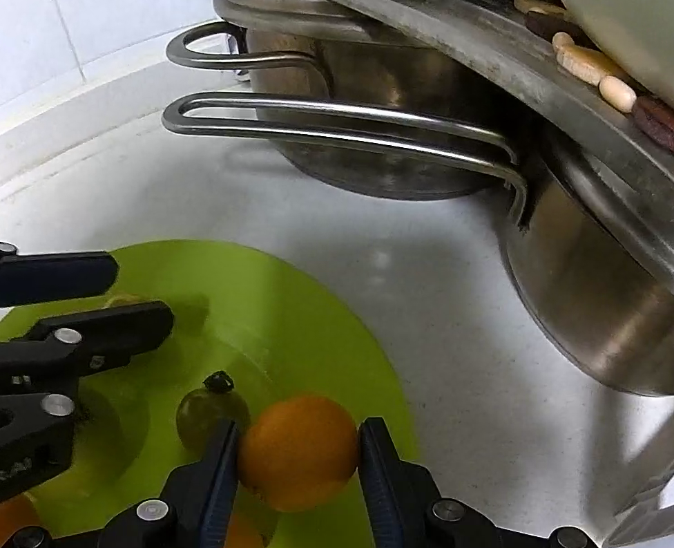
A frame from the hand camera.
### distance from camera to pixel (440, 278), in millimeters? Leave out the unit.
207

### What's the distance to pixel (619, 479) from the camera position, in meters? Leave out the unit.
0.140

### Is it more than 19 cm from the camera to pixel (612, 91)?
no

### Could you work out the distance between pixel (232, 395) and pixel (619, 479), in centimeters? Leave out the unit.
16.9

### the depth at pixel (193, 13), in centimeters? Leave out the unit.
28.7

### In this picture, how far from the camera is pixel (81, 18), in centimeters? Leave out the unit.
24.0

